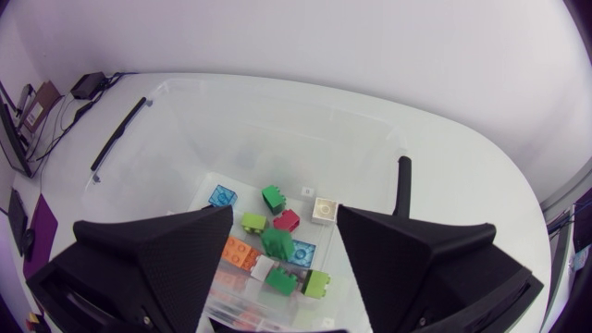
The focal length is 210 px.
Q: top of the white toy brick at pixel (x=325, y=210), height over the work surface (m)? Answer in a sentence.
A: It reaches 0.025 metres.
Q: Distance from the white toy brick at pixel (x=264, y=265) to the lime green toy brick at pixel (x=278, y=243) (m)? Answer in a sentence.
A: I get 0.034 metres.
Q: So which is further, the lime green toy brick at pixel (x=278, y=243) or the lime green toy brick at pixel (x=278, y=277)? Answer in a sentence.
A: The lime green toy brick at pixel (x=278, y=243) is further.
